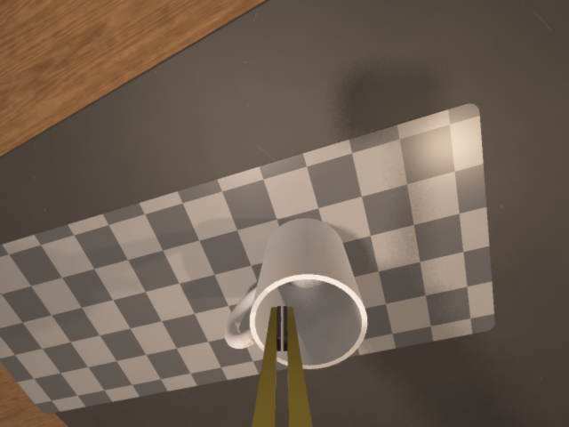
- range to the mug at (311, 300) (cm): 22.9
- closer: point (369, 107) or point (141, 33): point (369, 107)
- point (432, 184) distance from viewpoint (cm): 21.3
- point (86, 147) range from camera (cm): 21.8
